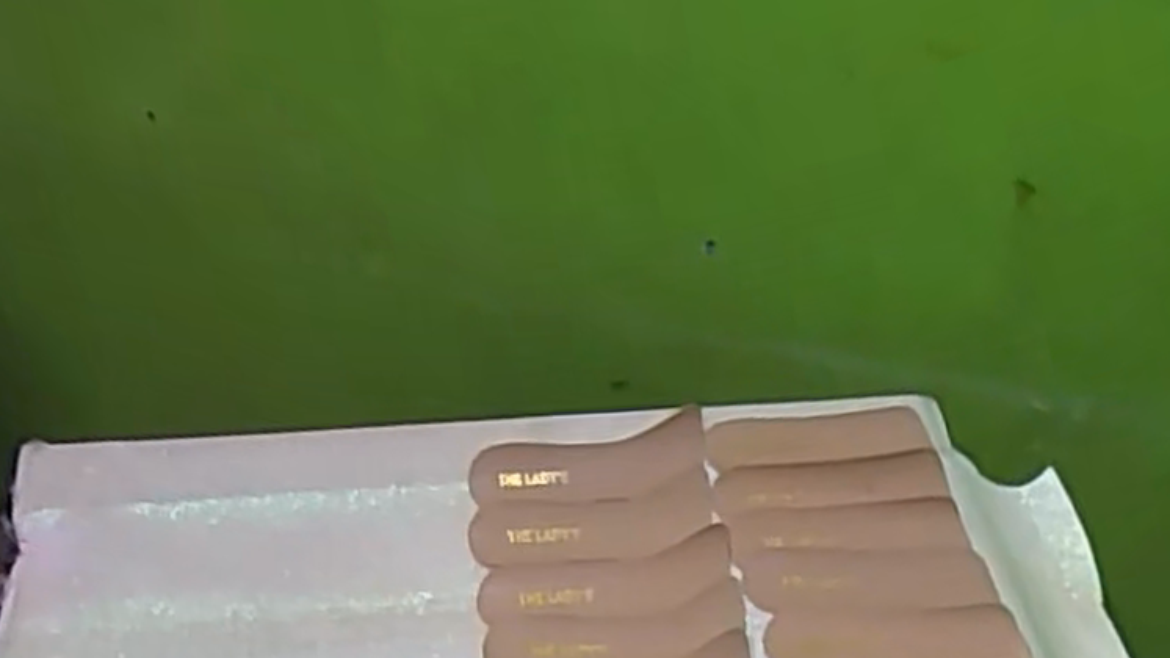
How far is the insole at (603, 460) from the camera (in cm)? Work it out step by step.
Edges: (469, 489), (705, 443)
Real span ≈ 15.8 cm
Apparent span = √((705 − 469)² + (489 − 443)²) = 240 px
Focal length ≈ 1180 px
Distance from the camera = focal length × real span ÷ apparent span = 1180 × 15.8 ÷ 240 = 77.7 cm
